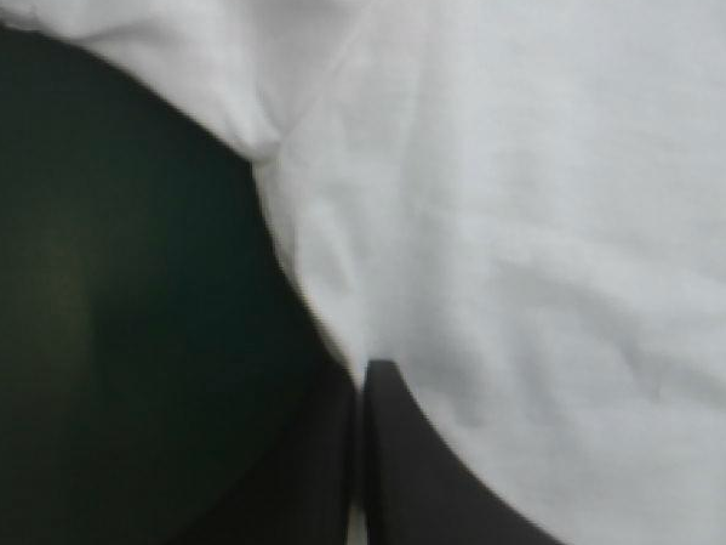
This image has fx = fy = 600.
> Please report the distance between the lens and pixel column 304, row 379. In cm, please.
11.7 centimetres
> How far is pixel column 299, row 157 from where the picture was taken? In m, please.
0.105 metres
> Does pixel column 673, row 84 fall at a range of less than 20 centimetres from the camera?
Yes
